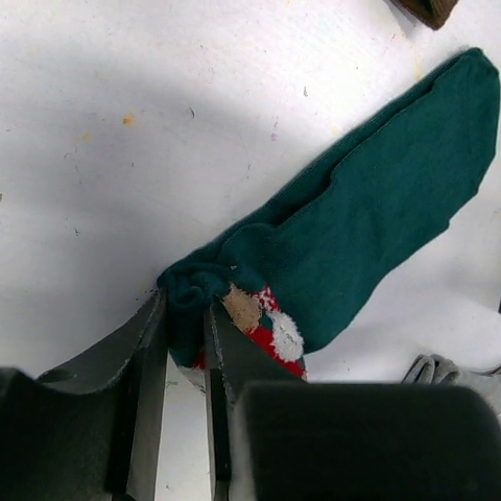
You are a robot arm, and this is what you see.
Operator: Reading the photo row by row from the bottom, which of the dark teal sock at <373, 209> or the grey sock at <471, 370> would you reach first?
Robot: the grey sock
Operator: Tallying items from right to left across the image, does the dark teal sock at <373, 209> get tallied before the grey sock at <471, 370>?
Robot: no
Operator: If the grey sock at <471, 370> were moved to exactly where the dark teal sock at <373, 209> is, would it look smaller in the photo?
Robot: no
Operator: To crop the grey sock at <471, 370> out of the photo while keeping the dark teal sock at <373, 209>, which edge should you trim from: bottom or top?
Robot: bottom
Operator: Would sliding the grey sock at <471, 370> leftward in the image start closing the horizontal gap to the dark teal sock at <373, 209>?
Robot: yes
